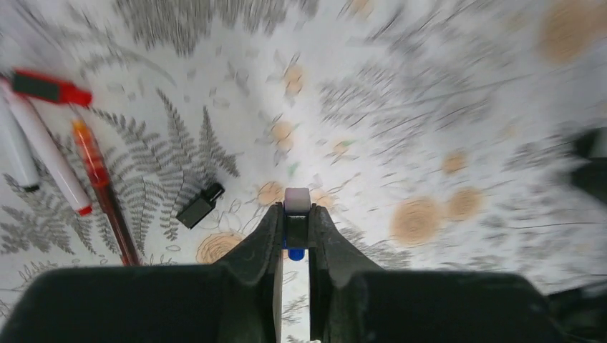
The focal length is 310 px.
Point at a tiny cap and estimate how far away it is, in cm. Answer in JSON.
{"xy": [296, 201], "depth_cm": 13.7}
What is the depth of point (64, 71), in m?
0.170
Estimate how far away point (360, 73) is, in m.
0.199
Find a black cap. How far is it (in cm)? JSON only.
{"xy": [200, 205], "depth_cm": 19.4}
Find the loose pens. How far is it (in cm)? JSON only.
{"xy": [46, 153], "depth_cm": 17.4}
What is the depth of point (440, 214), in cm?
24.2
